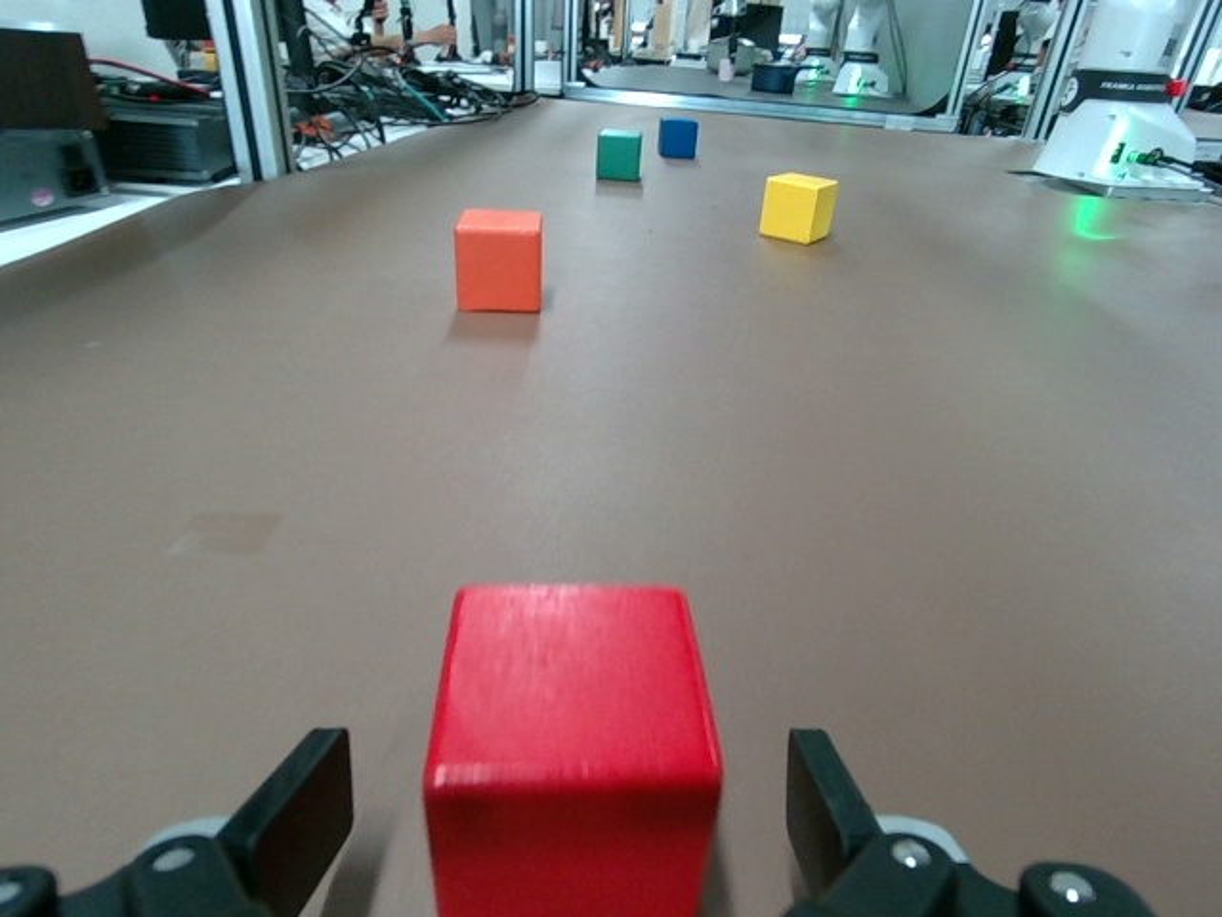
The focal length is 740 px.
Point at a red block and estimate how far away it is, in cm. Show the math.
Pixel: (575, 753)
Edge pixels: (430, 750), (718, 750)
Apparent span = 718 - 430 = 288 px
Real span ≈ 4.8 cm
Distance = focal length · real span / apparent span = 740 · 4.8 / 288 = 12.3 cm
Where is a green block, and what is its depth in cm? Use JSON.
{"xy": [617, 144], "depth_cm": 85.3}
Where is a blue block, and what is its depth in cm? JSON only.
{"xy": [676, 134], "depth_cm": 105.2}
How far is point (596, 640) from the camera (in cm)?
14.5
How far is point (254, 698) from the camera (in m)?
0.186
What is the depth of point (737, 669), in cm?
20.5
